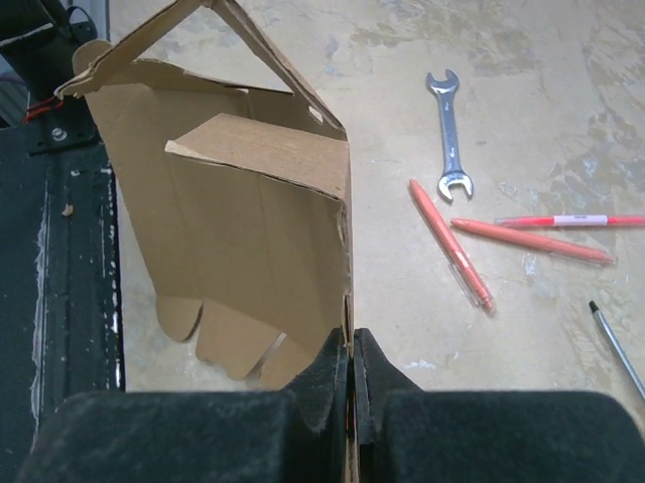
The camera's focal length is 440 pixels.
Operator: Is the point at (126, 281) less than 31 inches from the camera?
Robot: yes
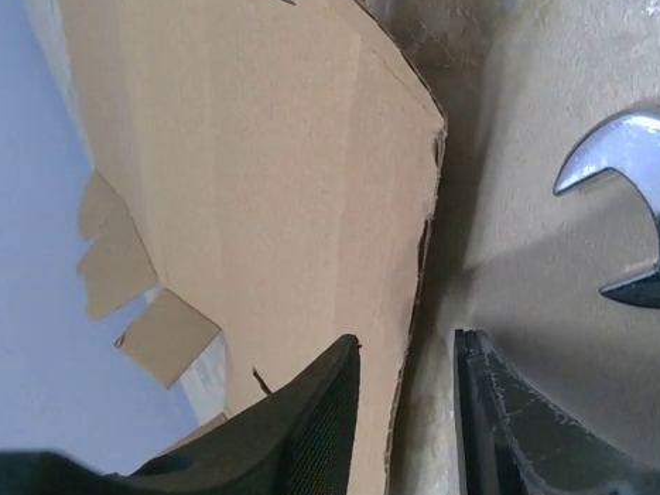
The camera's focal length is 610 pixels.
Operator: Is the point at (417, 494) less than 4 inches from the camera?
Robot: no
